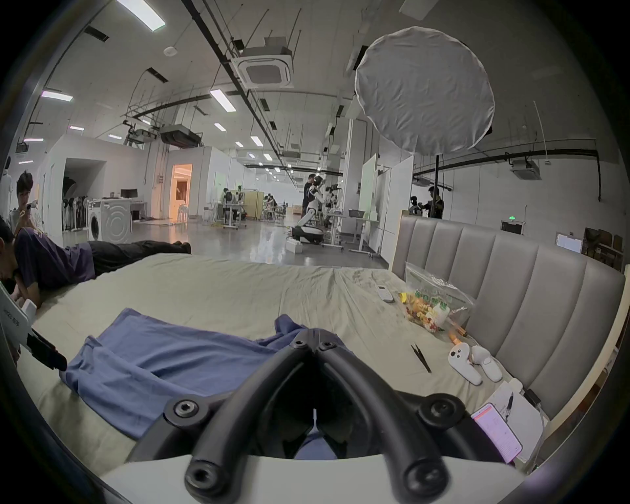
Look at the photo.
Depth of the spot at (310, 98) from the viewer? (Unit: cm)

505.1

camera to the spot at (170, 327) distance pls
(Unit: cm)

36.2

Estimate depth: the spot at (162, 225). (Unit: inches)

185.9

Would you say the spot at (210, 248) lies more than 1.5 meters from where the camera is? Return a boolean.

True

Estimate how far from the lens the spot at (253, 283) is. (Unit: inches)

28.7

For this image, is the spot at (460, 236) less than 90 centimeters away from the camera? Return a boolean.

True

